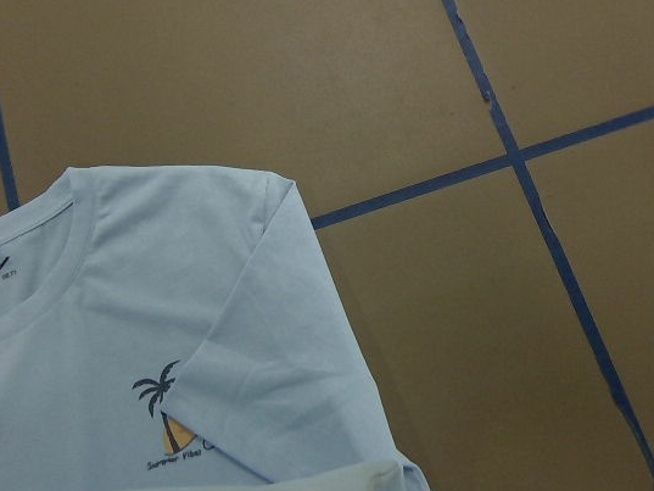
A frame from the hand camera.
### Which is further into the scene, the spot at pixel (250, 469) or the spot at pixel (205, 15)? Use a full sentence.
Of the spot at pixel (250, 469) and the spot at pixel (205, 15), the one farther from the camera is the spot at pixel (205, 15).

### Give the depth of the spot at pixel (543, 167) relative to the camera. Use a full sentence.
From where the picture was taken, the spot at pixel (543, 167) is about 44.0 cm away.

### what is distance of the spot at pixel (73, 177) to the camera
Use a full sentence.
The spot at pixel (73, 177) lies at roughly 46.0 cm from the camera.

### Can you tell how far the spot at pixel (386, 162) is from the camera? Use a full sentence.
Relative to the camera, the spot at pixel (386, 162) sits at a depth of 44.9 cm.

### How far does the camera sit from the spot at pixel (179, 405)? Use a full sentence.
The scene depth at the spot at pixel (179, 405) is 40.6 cm.

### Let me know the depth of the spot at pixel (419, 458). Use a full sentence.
From the viewpoint of this photo, the spot at pixel (419, 458) is 39.1 cm away.

